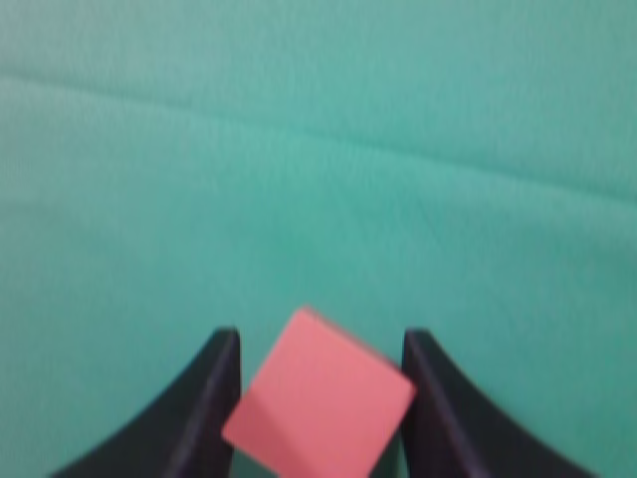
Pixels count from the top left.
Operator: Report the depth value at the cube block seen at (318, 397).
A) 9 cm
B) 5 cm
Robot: A) 9 cm
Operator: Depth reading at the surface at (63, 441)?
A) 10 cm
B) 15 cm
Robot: B) 15 cm
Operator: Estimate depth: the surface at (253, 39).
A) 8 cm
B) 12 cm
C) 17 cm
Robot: C) 17 cm
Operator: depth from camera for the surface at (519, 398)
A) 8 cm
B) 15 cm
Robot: B) 15 cm
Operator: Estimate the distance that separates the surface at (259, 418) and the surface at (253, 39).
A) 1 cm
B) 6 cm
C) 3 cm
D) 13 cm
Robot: D) 13 cm
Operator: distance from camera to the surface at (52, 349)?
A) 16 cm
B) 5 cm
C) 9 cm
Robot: A) 16 cm
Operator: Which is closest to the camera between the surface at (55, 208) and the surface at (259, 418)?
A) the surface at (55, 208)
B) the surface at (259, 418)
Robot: B) the surface at (259, 418)
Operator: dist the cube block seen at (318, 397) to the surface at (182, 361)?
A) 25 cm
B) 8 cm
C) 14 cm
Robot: B) 8 cm
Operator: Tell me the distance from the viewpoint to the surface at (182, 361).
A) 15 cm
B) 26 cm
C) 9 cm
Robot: A) 15 cm
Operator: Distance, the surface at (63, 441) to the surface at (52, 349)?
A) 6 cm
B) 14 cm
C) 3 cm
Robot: C) 3 cm
